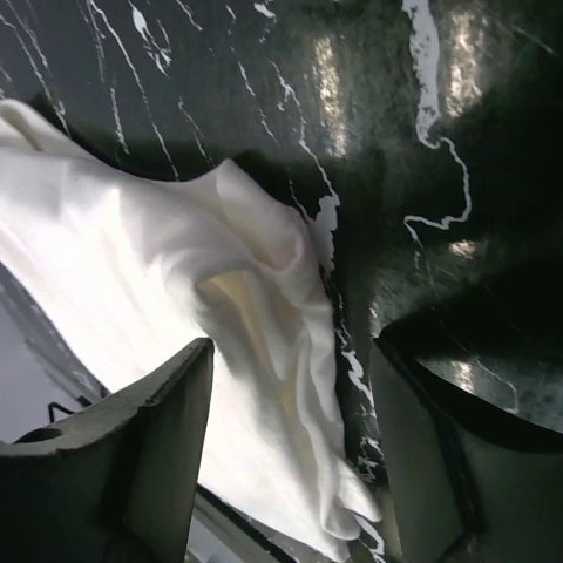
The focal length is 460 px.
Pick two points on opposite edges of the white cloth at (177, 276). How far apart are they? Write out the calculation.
True size ≈ 21.9 cm
Edges: (6, 101), (342, 445)
Size in pixels = √((342 − 6)² + (445 − 101)²) = 481 px
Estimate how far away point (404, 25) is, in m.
0.09
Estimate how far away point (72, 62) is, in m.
0.18
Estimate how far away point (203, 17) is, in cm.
12.0
